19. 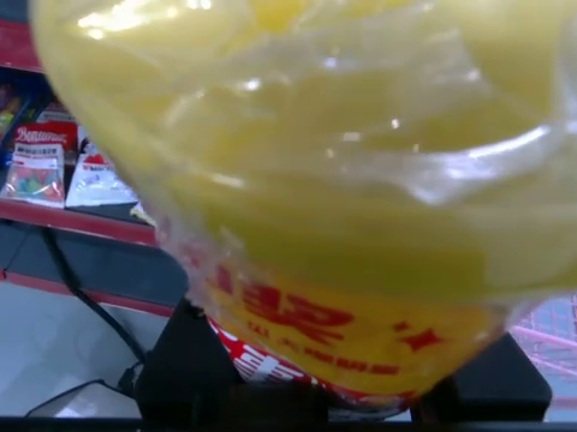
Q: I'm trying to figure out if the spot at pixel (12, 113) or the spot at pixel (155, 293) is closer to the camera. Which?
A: the spot at pixel (12, 113)
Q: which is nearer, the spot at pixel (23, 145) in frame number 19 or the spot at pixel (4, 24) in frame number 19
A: the spot at pixel (4, 24) in frame number 19
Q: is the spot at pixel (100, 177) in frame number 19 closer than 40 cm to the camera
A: no
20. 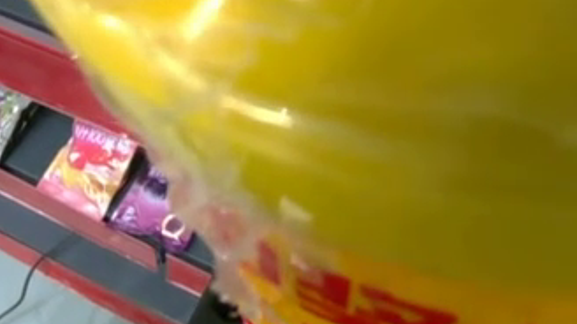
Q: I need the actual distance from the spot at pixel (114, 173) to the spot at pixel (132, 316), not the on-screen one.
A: 50.1 cm
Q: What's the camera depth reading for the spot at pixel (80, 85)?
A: 34.6 cm
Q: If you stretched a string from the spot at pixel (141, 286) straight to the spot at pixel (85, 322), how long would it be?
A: 18.9 cm
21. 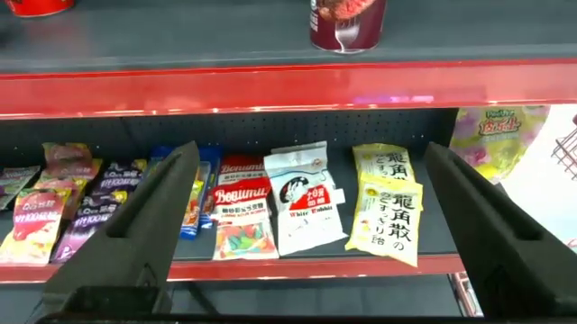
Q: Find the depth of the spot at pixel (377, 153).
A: 71.8 cm
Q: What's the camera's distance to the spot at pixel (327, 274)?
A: 57.9 cm
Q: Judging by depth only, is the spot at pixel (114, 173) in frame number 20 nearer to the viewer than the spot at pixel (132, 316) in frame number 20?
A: yes
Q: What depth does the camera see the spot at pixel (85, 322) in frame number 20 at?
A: 123.3 cm
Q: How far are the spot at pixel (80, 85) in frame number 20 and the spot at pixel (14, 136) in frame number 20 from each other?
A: 56.2 cm
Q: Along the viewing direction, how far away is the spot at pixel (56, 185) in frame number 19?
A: 73.5 cm
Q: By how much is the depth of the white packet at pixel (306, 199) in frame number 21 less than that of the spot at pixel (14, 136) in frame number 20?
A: 23.4 cm
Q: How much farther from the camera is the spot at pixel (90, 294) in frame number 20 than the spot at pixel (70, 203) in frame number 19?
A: 47.8 cm
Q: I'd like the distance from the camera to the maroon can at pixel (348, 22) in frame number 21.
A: 24.8 cm
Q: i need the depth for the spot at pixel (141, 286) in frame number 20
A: 113.9 cm
